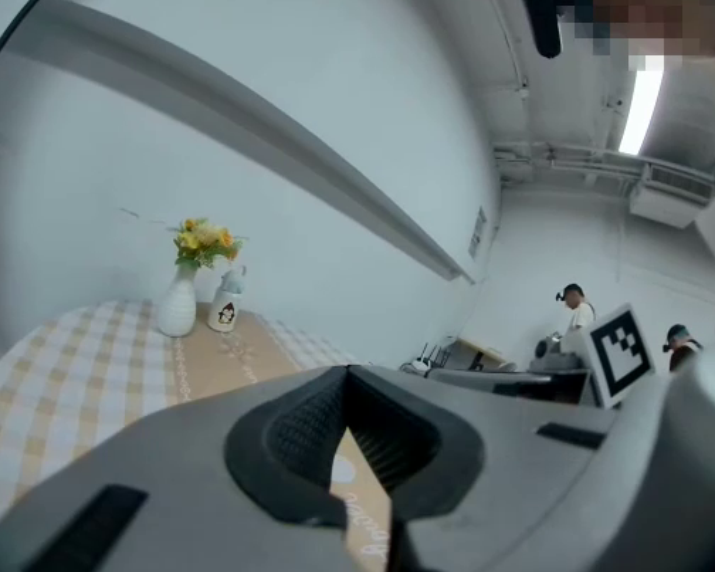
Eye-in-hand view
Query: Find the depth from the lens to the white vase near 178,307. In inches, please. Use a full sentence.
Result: The white vase near 178,307 is at a depth of 16.9 inches.
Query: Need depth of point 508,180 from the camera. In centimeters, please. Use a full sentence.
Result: The depth of point 508,180 is 240.4 centimeters.
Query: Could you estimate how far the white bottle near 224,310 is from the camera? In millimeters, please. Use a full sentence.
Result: Measured from the camera, the white bottle near 224,310 is 575 millimeters away.
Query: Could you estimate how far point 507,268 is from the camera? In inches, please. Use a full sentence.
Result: Measured from the camera, point 507,268 is 92.4 inches away.
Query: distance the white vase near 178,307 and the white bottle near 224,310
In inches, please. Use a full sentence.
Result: The vector from the white vase near 178,307 to the white bottle near 224,310 has a length of 6.0 inches.
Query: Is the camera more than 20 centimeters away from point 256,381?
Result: Yes.
